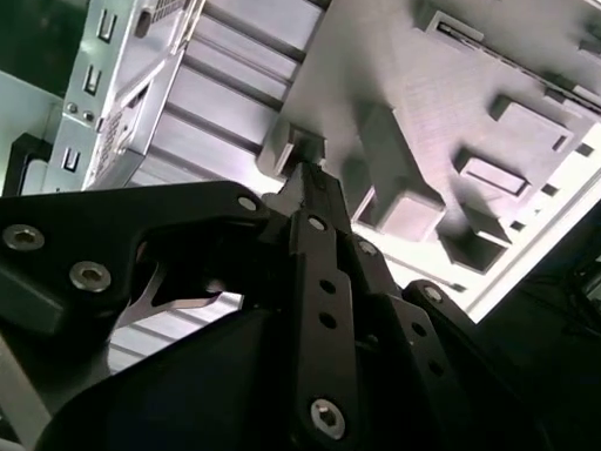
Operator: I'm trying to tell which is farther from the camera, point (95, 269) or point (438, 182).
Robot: point (438, 182)
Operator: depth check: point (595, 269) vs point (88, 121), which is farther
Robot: point (595, 269)
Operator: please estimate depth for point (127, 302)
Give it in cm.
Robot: ~7.7 centimetres
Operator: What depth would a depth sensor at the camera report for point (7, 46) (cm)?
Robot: ~29.9 centimetres
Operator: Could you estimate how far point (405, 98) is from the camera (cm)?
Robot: ~34.3 centimetres
